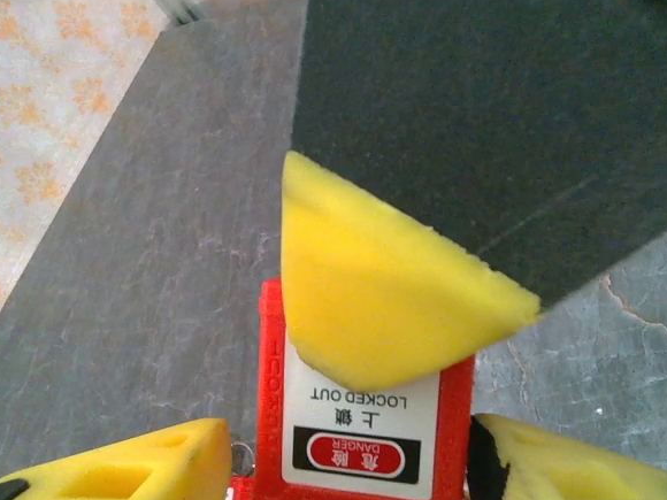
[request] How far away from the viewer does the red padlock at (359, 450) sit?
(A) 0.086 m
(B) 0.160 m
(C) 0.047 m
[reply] A
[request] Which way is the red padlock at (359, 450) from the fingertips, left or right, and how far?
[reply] 0.003 m right
